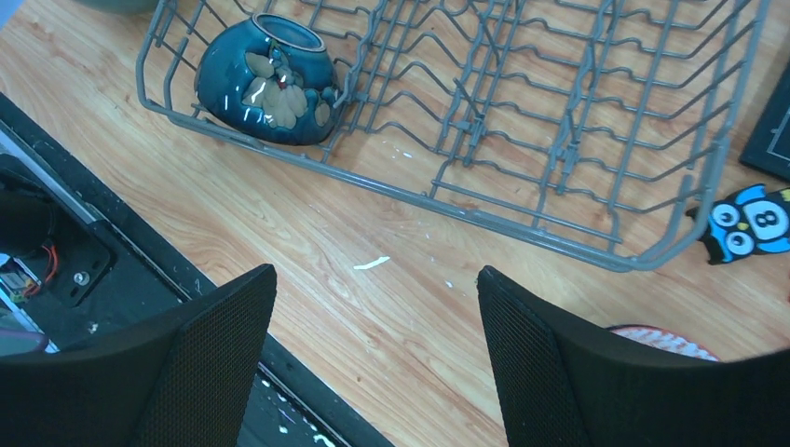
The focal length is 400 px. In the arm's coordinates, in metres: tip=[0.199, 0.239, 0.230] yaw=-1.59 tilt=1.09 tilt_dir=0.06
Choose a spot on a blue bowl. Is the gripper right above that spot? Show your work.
Blue bowl: at (267, 86)
Where the gripper would land: (424, 295)
Offset right in the picture ≈ -0.103 m
Offset up in the picture ≈ 0.147 m
Picture right, in the arm's axes = (cos(yaw), sin(yaw)) = (cos(-1.59), sin(-1.59)) = (-0.019, -1.000)
Picture up, in the arm's axes = (-sin(yaw), cos(yaw)) = (1.000, -0.019)
Move = offset right × picture right + offset up × picture up = -0.103 × (-0.019, -1.000) + 0.147 × (1.000, -0.019) = (0.149, 0.100) m
New position = tip + move = (0.199, 0.239) + (0.149, 0.100) = (0.348, 0.339) m
Length of the move = √(0.149² + 0.100²) = 0.179 m
Lined up (within 0.02 m)? 0.179 ≥ 0.02, so no
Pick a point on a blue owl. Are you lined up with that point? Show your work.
Blue owl: at (747, 230)
Where the gripper would land: (424, 295)
Offset right in the picture ≈ 0.251 m
Offset up in the picture ≈ 0.046 m
Picture right, in the arm's axes = (cos(yaw), sin(yaw)) = (cos(-1.59), sin(-1.59)) = (-0.019, -1.000)
Picture up, in the arm's axes = (-sin(yaw), cos(yaw)) = (1.000, -0.019)
Move = offset right × picture right + offset up × picture up = 0.251 × (-0.019, -1.000) + 0.046 × (1.000, -0.019) = (0.041, -0.252) m
New position = tip + move = (0.199, 0.239) + (0.041, -0.252) = (0.240, -0.013) m
Length of the move = √(0.041² + (-0.252)²) = 0.255 m
Lined up (within 0.02 m)? 0.255 ≥ 0.02, so no
